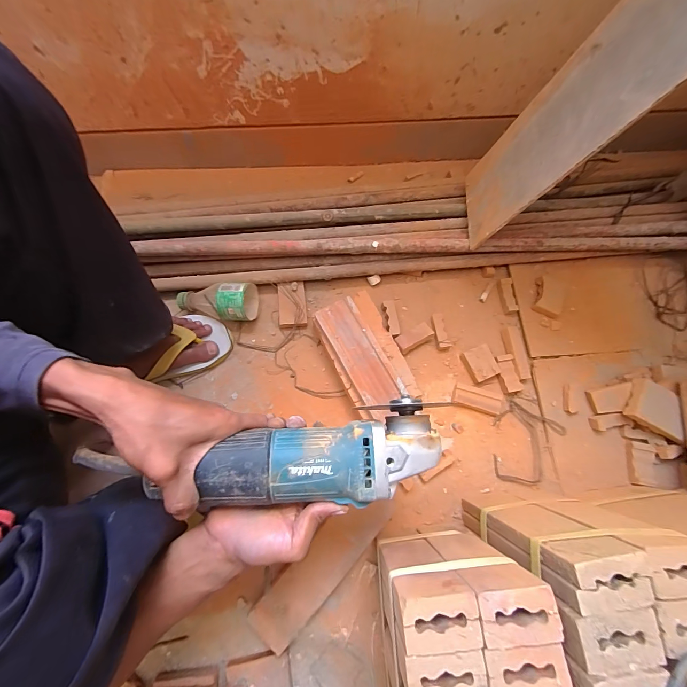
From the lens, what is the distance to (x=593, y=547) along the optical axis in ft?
0.94

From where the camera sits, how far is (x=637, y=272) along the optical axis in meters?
0.60

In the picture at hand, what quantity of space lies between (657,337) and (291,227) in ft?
2.19

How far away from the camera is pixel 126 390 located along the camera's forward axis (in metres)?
0.24

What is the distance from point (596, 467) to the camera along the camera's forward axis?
51.0 centimetres

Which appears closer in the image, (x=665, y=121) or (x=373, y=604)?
(x=373, y=604)

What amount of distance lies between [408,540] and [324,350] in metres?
0.30

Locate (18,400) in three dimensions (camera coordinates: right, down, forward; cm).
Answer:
(-23.5, 4.1, 23.7)

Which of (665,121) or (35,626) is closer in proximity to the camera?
(35,626)

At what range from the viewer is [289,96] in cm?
51.3

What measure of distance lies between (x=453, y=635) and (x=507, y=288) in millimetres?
496

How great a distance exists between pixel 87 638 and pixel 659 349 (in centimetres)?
79.3

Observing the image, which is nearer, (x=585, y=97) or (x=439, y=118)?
(x=585, y=97)

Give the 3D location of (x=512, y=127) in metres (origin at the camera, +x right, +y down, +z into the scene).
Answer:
(0.243, -0.311, 0.472)

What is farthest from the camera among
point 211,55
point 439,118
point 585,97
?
point 439,118

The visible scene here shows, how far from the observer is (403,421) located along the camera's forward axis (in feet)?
0.94

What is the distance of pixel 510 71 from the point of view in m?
0.51

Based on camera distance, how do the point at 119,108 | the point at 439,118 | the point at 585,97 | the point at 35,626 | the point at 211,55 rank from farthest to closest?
1. the point at 439,118
2. the point at 119,108
3. the point at 211,55
4. the point at 585,97
5. the point at 35,626

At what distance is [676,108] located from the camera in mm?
600

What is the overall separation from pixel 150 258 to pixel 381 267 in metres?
0.37

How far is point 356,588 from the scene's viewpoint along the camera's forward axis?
0.46m

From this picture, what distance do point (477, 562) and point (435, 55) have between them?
0.66m

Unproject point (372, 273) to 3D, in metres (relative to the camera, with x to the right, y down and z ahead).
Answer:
(0.050, -0.120, 0.562)
